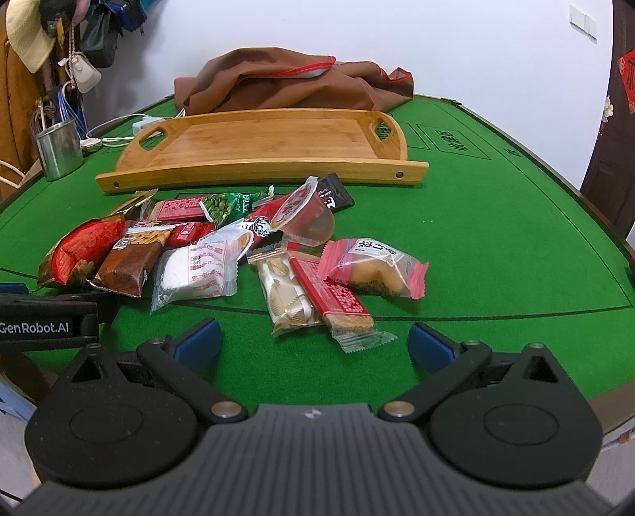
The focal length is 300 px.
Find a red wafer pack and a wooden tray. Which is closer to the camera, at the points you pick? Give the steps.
Red wafer pack: at (351, 325), depth: about 14.8 cm
Wooden tray: at (256, 145), depth: about 36.8 cm
Depths: 14.8 < 36.8
Answer: red wafer pack
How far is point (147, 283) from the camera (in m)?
0.181
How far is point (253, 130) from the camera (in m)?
0.427
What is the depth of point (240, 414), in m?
0.055
